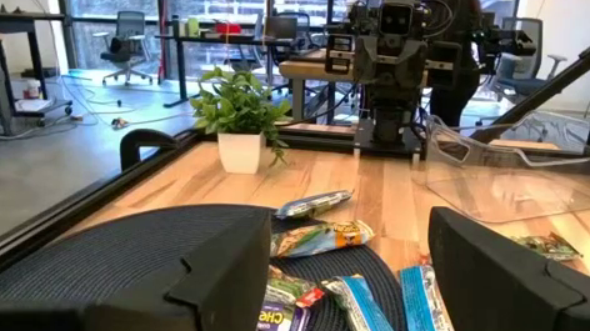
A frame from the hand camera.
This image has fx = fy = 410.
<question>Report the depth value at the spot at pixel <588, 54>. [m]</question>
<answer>It's about 0.63 m away.</answer>
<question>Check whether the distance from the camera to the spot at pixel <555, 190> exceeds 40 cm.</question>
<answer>Yes.</answer>
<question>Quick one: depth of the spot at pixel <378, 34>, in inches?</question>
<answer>22 in, roughly.</answer>
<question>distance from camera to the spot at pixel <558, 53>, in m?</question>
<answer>About 3.78 m.</answer>
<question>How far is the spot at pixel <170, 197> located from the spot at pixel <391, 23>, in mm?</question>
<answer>They're about 403 mm apart.</answer>
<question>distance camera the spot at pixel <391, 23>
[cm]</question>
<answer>It's about 58 cm away.</answer>
